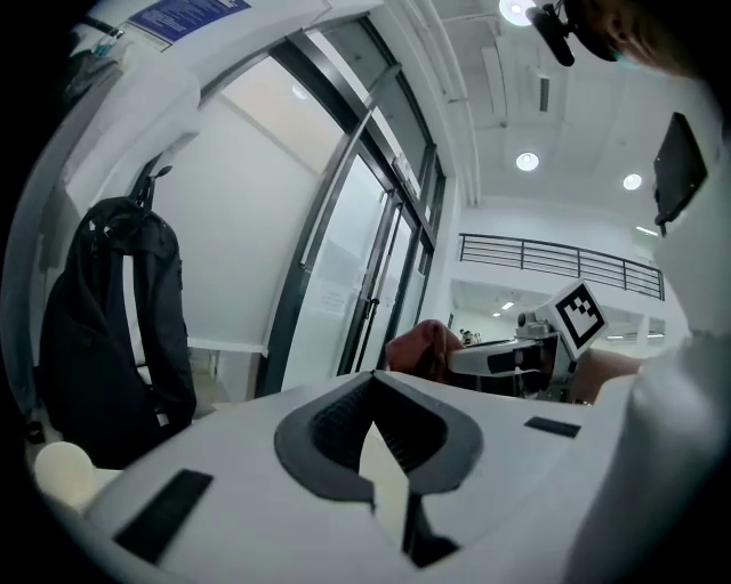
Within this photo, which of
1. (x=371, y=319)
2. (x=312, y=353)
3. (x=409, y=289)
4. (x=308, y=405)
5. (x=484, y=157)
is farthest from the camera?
(x=484, y=157)

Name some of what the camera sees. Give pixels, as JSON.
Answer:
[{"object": "thin pale-yellow towel", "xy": [384, 479]}]

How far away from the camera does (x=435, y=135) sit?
2514 millimetres

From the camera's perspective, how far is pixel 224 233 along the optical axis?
693mm

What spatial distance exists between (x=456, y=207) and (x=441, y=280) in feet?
6.12

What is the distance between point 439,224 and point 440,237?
334mm

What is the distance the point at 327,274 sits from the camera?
1273 millimetres

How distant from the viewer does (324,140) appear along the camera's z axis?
1.03 meters

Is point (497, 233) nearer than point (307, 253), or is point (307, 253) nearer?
point (307, 253)

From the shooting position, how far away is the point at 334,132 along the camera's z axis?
107.1cm

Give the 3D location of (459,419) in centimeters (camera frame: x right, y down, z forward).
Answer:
(3.4, 4.9, 5.1)

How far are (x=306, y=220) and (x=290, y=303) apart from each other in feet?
1.80

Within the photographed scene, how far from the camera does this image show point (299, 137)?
2.864ft

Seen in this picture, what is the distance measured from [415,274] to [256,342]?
2398 millimetres

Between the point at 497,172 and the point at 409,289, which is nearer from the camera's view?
the point at 409,289

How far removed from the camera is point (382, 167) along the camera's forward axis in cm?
153.8

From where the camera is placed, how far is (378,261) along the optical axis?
173.5 cm

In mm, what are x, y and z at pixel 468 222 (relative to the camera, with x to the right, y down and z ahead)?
(2661, -1774, 4072)
